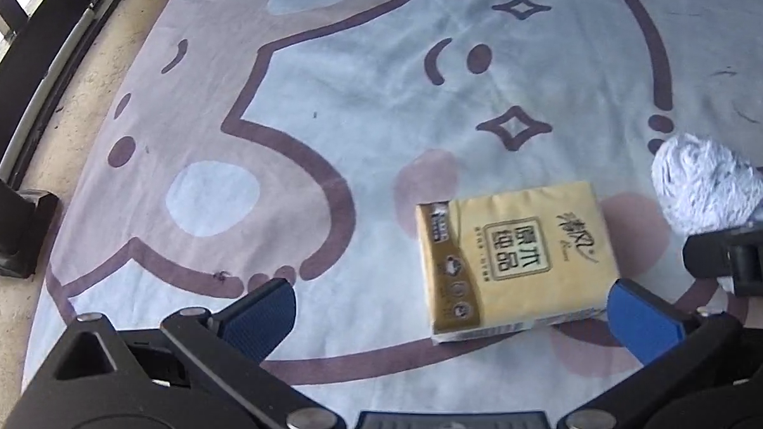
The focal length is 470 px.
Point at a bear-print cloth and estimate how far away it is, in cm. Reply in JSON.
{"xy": [331, 75], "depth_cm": 27.3}
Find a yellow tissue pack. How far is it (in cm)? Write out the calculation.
Position in the image: (514, 260)
Edges: (423, 275), (611, 248)
Span in the image = sqrt((611 - 423)^2 + (275 - 248)^2) = 190 px
Real span: about 7.4 cm
Depth = focal length * real span / span in the image = 470 * 7.4 / 190 = 18.3 cm
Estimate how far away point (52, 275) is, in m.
0.22
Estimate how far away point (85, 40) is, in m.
0.42
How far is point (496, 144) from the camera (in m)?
0.24
